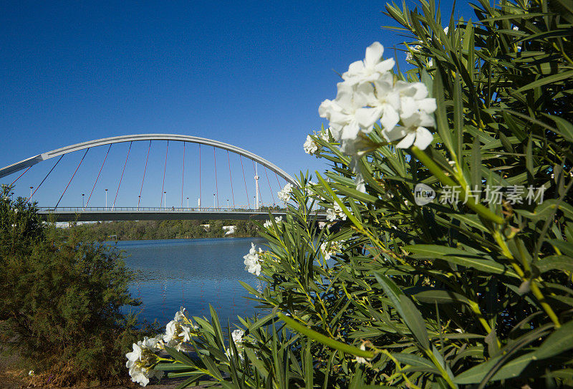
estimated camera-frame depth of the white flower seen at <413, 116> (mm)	345
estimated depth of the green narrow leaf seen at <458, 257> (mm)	435
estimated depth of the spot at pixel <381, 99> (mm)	363
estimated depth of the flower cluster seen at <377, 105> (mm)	365
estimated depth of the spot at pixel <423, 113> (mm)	346
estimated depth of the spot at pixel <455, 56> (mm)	604
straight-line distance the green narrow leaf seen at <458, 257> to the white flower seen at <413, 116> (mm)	191
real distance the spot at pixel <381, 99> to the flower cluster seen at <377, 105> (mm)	7
